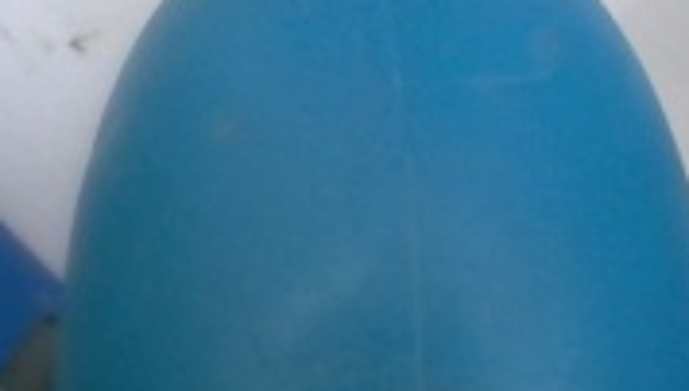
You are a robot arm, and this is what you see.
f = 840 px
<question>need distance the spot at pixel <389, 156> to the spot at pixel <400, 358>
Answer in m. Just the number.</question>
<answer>0.017</answer>
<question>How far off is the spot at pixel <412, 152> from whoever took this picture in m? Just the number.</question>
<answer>0.074</answer>
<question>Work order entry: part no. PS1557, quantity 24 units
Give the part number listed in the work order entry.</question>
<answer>PS1557</answer>
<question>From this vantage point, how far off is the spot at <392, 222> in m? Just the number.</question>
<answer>0.071</answer>
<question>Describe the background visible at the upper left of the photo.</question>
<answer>It is a pale, whitish surface with a few dark marks.</answer>
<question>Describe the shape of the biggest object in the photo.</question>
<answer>Rounded, narrowing towards the top</answer>
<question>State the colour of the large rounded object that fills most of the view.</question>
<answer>The large rounded object is blue.</answer>
